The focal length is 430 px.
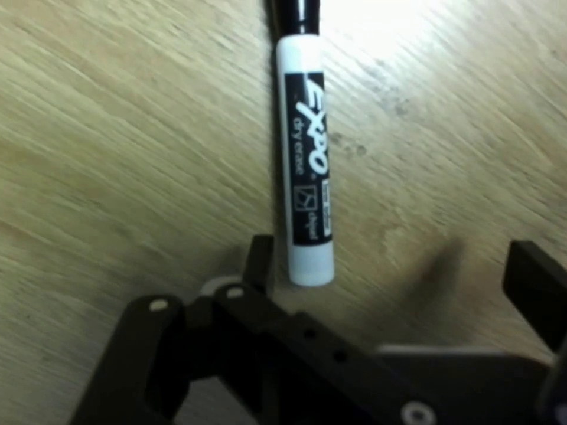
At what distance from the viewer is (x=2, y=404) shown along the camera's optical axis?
189 millimetres

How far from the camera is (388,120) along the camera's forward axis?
0.595 ft

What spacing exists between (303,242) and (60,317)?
10.6 centimetres

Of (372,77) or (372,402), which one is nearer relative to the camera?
(372,402)

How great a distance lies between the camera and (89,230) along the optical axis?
0.576 feet

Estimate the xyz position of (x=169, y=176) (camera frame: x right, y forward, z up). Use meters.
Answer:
(-0.045, 0.174, 0.014)

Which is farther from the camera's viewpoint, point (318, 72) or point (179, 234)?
point (179, 234)

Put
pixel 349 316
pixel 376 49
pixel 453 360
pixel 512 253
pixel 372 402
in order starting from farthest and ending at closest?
pixel 349 316, pixel 376 49, pixel 512 253, pixel 453 360, pixel 372 402

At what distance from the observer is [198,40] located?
0.16 metres

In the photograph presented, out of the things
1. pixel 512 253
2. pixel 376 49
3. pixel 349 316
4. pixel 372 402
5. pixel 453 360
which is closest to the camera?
pixel 372 402

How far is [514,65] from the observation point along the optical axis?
0.587 ft

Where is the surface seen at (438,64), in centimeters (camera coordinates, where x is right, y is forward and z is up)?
(6.4, 17.7, 6.1)

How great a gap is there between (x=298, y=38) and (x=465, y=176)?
0.311ft

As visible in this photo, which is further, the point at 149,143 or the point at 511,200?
the point at 511,200

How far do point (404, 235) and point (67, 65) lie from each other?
15.1 cm

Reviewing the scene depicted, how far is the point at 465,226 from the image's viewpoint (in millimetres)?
194

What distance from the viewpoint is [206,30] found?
6.40 inches

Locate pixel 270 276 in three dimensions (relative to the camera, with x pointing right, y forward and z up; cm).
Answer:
(-0.4, 15.3, -2.3)

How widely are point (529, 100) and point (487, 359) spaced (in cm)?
13.4

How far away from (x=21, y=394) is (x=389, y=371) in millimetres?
176

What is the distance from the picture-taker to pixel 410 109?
0.18 m

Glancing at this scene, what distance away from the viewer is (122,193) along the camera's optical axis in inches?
6.84
